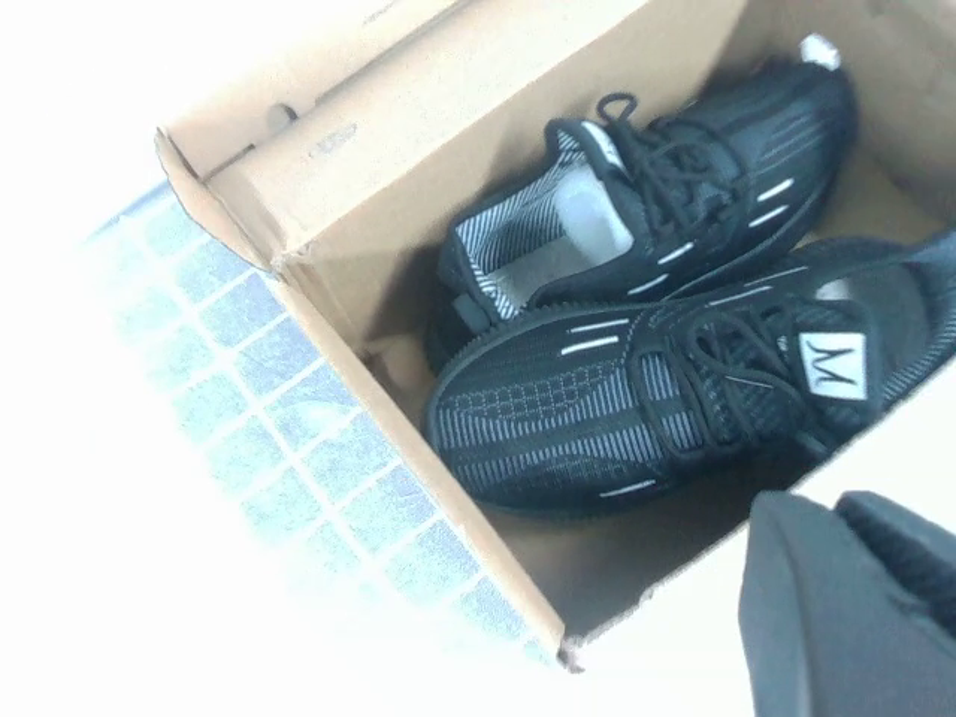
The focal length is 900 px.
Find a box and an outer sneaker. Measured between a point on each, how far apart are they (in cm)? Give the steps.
Box: pixel (336, 200), depth ~ 43.3 cm
Outer sneaker: pixel (578, 410), depth ~ 39.5 cm
Offset across the image ~ 14.9 cm
Depth offset = 43.3 - 39.5 = 3.8 cm
Distance = sqrt(offset across the image**2 + depth offset**2) = sqrt(14.9**2 + 3.8**2) = 15.4 cm
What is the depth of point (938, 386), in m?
0.352
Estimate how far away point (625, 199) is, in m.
0.440
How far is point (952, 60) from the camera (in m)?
0.431
